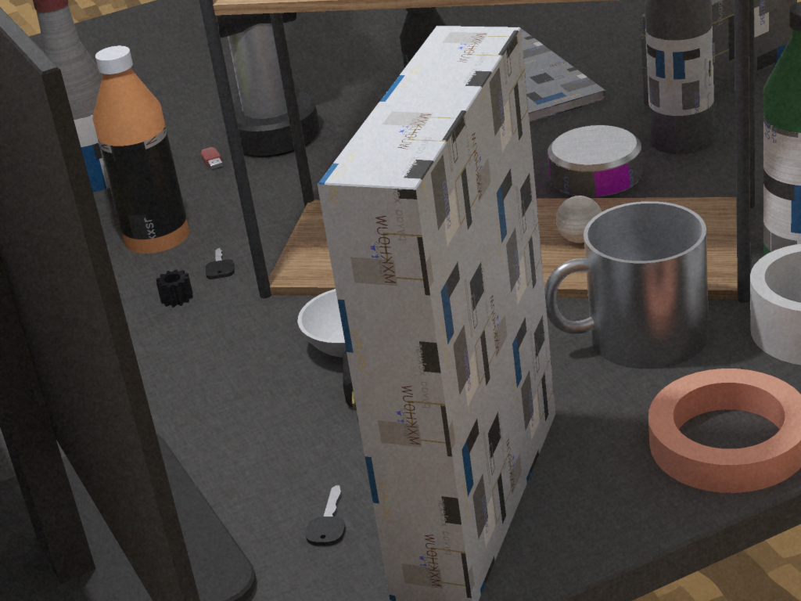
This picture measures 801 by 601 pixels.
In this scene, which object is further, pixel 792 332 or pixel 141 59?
pixel 141 59

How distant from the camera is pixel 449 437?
2.976 ft

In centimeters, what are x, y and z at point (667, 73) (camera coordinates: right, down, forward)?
(24.3, -20.6, 141.6)

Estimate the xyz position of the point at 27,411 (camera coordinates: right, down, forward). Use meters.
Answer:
(-0.232, 0.069, 0.971)

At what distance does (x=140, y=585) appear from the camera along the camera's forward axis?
40.48 inches

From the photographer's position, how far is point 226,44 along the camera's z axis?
1.820 metres

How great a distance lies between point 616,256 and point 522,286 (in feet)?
0.687

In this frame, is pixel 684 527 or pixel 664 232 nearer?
pixel 684 527

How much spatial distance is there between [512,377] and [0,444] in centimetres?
42.4

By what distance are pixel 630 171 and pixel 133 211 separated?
44.9cm

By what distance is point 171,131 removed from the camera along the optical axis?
5.380ft

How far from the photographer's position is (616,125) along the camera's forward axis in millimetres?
1522

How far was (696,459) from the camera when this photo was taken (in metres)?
1.043

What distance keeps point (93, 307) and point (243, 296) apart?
64.5 cm

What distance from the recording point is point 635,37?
169.3cm

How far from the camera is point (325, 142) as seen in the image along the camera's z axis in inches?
61.83
